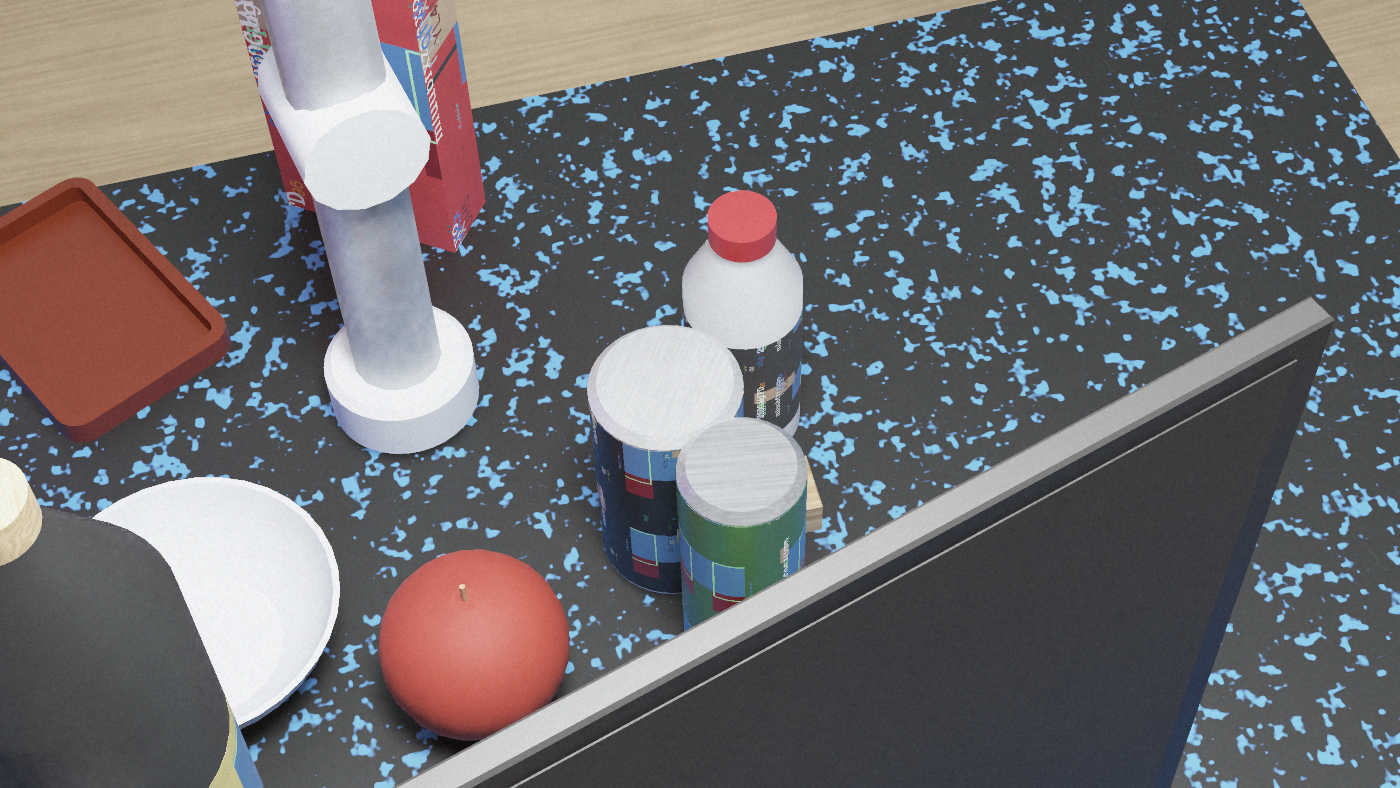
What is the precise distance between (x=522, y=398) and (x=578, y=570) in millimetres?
104

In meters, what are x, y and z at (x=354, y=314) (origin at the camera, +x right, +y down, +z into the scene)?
(-0.156, -0.036, 0.957)

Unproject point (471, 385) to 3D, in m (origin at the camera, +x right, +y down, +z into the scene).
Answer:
(-0.110, -0.004, 1.015)

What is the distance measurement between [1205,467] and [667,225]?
0.638m

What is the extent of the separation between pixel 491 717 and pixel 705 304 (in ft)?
0.663

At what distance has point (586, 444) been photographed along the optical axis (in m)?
1.020

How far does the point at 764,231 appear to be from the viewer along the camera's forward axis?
90.7 cm

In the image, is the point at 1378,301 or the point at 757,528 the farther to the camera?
the point at 1378,301

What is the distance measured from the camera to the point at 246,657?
950mm

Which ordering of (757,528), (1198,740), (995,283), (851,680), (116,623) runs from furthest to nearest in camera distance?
1. (995,283)
2. (1198,740)
3. (757,528)
4. (116,623)
5. (851,680)

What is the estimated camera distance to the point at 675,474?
0.887 m

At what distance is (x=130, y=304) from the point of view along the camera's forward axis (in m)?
1.074

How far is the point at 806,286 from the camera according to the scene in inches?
42.33

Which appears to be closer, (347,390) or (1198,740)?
(1198,740)

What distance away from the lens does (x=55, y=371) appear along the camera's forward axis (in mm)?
1050

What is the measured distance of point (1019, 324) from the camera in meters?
1.058

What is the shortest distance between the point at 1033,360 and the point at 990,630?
571 mm

